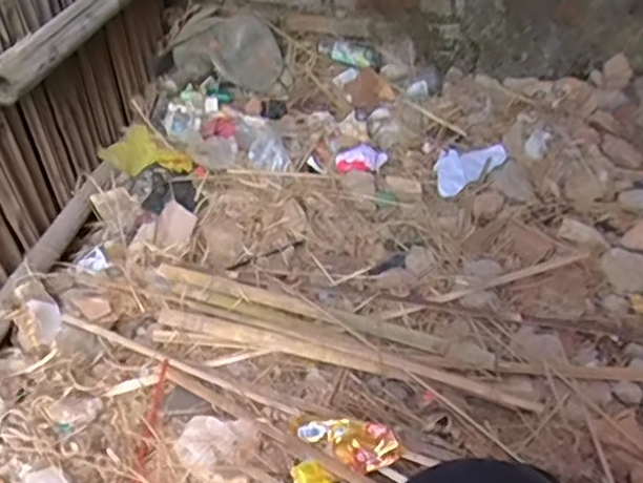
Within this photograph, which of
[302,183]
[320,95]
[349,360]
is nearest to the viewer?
[349,360]

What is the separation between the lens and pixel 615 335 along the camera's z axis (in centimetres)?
101.0

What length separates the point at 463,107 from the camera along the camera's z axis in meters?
1.514

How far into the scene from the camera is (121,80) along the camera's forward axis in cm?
144.3

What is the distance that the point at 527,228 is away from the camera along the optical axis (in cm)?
119.5

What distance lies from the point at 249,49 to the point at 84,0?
0.476 metres

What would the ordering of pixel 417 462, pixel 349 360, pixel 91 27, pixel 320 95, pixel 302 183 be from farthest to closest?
pixel 320 95 → pixel 302 183 → pixel 91 27 → pixel 349 360 → pixel 417 462

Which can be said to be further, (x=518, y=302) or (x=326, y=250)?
(x=326, y=250)

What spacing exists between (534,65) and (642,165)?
1.356 ft

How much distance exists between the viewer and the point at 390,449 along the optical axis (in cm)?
85.2

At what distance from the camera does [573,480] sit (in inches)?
34.09

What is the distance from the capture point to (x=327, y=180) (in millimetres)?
1306

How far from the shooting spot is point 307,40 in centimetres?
166.3

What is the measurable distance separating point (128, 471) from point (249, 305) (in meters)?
0.301

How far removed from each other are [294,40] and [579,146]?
0.749 m

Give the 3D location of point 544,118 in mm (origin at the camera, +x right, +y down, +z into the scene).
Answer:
(492, -272, 1463)

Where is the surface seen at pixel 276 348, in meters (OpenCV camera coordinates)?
(-0.067, 0.161, 1.003)

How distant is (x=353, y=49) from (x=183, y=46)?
1.348 feet

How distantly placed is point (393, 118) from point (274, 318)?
0.637 meters

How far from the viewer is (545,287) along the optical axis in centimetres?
108.3

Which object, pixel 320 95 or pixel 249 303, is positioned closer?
pixel 249 303

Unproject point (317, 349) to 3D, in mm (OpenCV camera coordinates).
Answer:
(-5, 161, 992)
